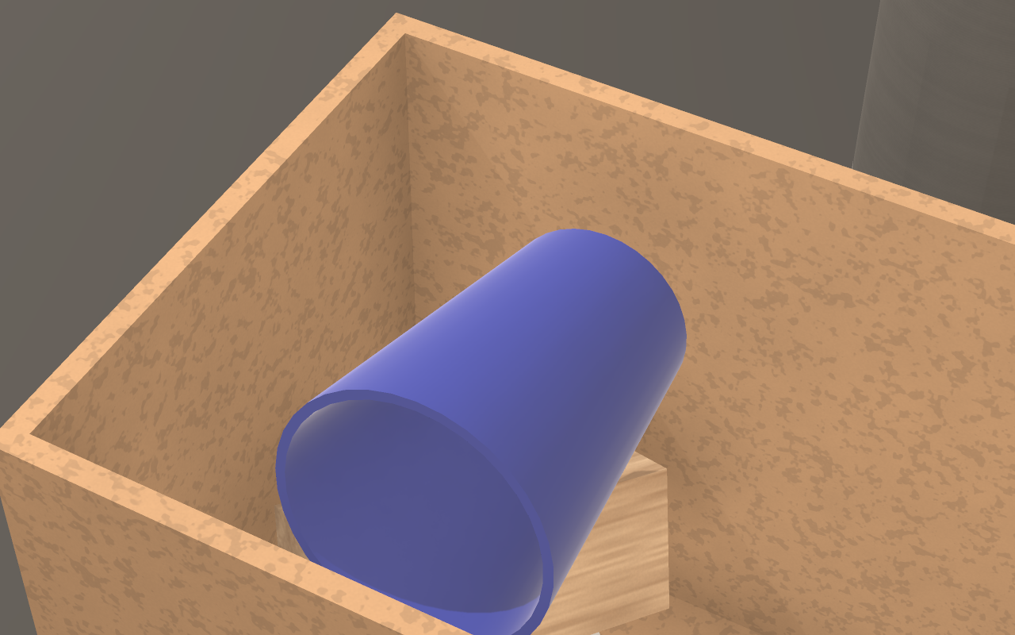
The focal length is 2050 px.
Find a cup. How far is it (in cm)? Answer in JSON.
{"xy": [521, 396], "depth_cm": 51.9}
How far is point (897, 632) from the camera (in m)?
0.696
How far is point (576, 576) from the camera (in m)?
0.644
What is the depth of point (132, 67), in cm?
96.3
